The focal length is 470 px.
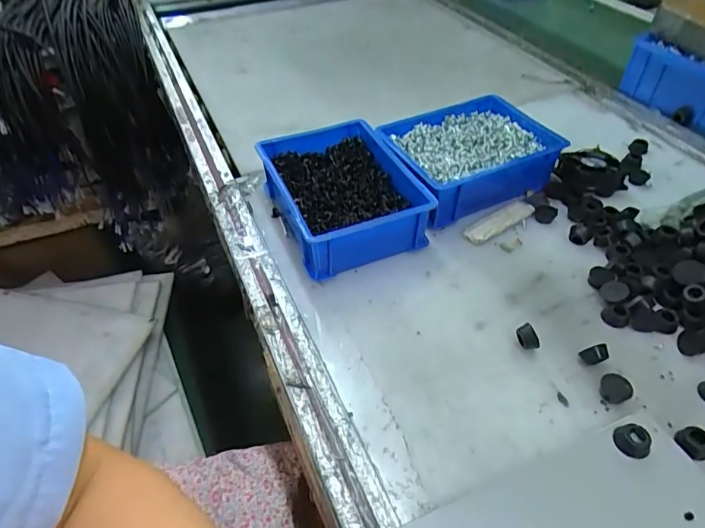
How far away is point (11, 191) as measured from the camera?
1042mm

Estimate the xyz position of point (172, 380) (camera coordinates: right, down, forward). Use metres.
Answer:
(-0.405, 0.262, 1.063)

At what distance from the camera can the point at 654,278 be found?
466mm

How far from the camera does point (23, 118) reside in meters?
0.885

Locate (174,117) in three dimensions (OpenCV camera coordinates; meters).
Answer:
(-0.273, -0.225, 0.724)

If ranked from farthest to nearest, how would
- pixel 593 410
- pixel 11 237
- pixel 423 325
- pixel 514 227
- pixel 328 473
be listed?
pixel 11 237, pixel 514 227, pixel 423 325, pixel 593 410, pixel 328 473

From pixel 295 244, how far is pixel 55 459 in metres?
0.335

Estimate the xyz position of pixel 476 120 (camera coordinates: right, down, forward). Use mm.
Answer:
(167, -194, 638)

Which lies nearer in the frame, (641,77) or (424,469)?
(424,469)

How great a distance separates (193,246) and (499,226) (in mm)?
1099

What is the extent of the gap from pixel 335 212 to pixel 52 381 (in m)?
0.332

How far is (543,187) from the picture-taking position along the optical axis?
614 mm

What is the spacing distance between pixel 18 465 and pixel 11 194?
3.462 feet

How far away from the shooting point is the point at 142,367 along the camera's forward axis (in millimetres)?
1070

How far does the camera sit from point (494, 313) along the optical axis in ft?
1.549

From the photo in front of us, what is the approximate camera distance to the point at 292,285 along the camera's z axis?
0.504 metres

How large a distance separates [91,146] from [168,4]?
0.326 m

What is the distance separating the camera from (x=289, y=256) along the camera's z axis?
531 mm

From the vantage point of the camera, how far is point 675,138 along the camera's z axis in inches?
27.15

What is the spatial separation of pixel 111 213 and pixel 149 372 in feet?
1.288

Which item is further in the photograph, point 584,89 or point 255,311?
point 584,89

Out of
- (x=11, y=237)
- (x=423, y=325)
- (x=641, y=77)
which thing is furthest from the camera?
(x=11, y=237)

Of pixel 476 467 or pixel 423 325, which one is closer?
pixel 476 467
